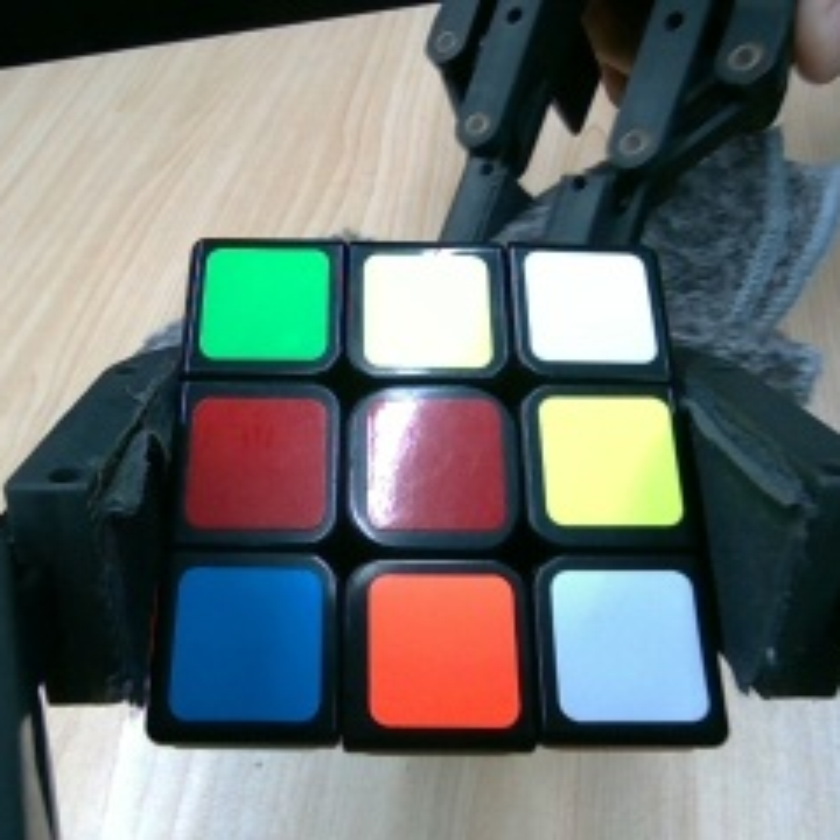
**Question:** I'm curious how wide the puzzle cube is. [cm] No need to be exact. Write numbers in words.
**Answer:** Six centimetres.

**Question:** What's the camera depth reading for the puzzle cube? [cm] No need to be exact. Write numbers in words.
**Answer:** Eight centimetres.

